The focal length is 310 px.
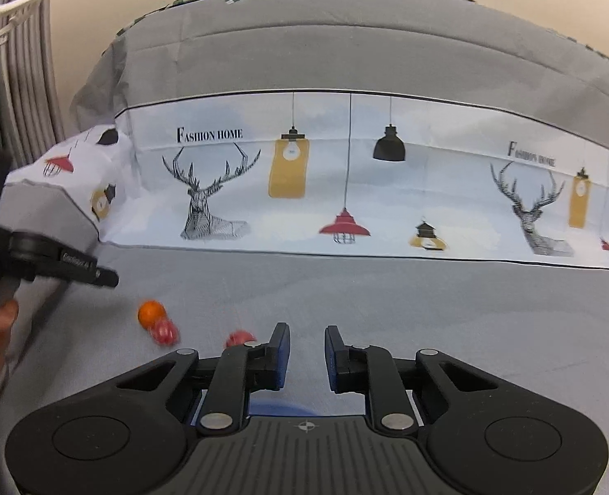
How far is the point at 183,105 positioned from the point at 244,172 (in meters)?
0.18

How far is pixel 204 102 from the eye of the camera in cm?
50.0

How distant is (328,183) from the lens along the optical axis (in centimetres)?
51.1

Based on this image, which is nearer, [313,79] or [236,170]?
[313,79]

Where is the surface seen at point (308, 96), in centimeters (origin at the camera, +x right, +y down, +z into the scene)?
(0.6, -26.2, 49.0)

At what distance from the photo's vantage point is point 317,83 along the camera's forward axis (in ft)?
1.57

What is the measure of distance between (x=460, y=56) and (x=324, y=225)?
0.40 m

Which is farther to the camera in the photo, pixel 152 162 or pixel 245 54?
pixel 152 162

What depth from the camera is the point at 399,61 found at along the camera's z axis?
1.462 ft

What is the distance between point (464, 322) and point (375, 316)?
115 mm

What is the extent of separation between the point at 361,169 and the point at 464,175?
0.19 meters

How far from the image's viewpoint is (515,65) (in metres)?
0.40

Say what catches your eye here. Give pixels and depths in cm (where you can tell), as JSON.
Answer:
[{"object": "grey quilt", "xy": [351, 46], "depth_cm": 44.7}, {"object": "ribbed radiator", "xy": [26, 66]}, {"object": "orange fruit", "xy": [151, 312], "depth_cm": 32.0}, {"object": "grey bed sheet", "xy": [351, 297], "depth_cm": 38.1}, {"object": "red fruit", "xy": [165, 331], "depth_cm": 30.7}]

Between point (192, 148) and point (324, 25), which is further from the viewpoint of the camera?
point (192, 148)

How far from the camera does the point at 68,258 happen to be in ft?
0.68

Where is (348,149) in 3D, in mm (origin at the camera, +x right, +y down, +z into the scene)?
(74, -165, 499)

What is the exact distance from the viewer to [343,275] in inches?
16.38

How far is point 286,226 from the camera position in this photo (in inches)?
19.98
